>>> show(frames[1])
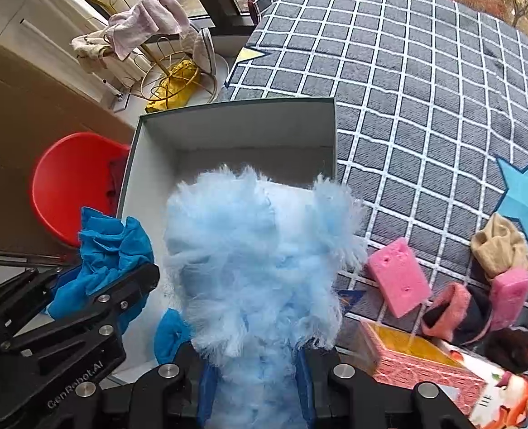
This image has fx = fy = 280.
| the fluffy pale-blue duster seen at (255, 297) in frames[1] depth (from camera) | 3.6 inches |
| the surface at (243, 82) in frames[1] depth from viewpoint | 14.1 inches |
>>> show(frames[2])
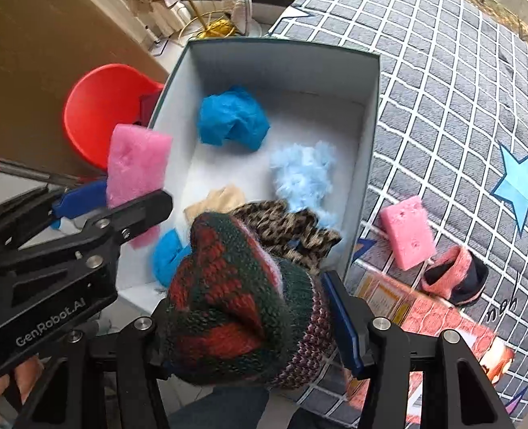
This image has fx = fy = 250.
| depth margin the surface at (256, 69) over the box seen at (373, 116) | 2.9 inches |
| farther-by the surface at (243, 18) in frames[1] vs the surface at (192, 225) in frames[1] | 31.3 inches |
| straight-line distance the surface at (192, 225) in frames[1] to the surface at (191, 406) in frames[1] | 2.2 inches |
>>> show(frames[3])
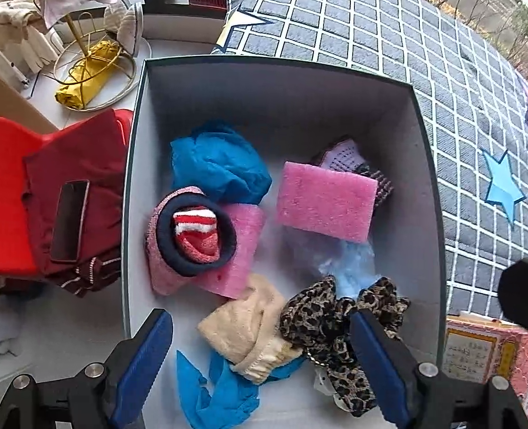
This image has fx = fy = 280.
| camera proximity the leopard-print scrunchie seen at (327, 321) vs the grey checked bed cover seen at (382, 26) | the leopard-print scrunchie |
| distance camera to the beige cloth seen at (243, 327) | 9.4 inches |
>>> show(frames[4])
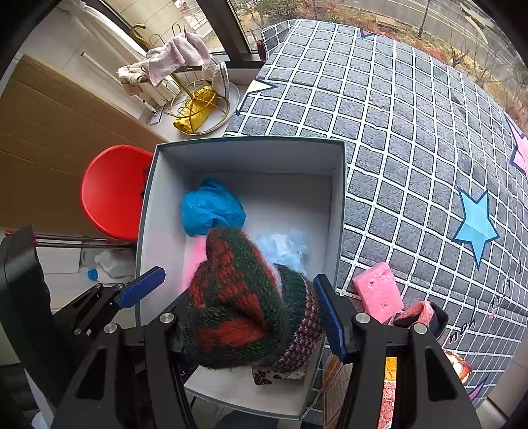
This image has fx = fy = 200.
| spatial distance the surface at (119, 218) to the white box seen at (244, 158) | 19.9 inches |
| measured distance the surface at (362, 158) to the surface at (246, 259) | 9.5 inches |
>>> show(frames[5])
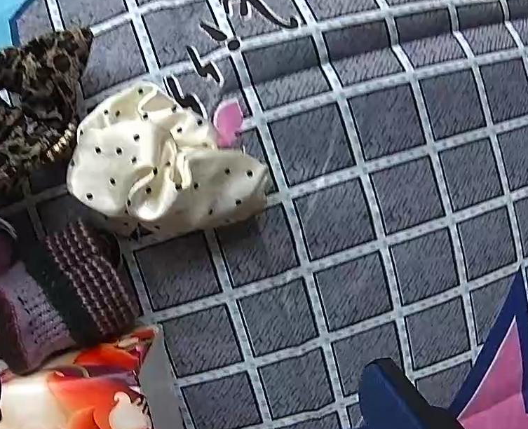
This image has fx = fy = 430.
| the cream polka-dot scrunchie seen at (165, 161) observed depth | 6.4 inches |
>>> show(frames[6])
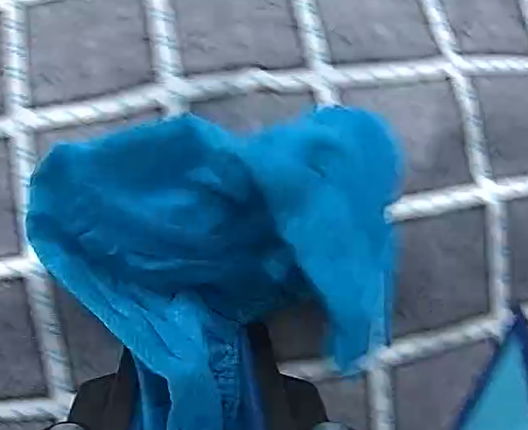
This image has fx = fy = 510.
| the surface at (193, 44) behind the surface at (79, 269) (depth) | 1.8 inches |
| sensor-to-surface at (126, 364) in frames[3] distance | 2.9 inches |
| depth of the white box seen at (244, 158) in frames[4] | 8.8 inches |
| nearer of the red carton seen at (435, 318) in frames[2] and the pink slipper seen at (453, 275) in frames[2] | the red carton |
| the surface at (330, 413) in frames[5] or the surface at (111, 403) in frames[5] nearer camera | the surface at (111, 403) in frames[5] |
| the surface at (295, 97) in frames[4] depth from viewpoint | 10.6 inches |
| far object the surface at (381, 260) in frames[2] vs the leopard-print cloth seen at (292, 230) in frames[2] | the surface at (381, 260) in frames[2] |
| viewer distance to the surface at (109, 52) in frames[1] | 24.2 inches |
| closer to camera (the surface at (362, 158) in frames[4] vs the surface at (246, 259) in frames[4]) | the surface at (246, 259) in frames[4] |
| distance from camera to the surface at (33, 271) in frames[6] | 5.1 inches |
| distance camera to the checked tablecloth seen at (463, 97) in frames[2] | 9.1 inches |
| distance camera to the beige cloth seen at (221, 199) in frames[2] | 9.8 inches |
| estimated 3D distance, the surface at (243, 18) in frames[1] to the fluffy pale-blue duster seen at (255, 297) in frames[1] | 44.3 inches |
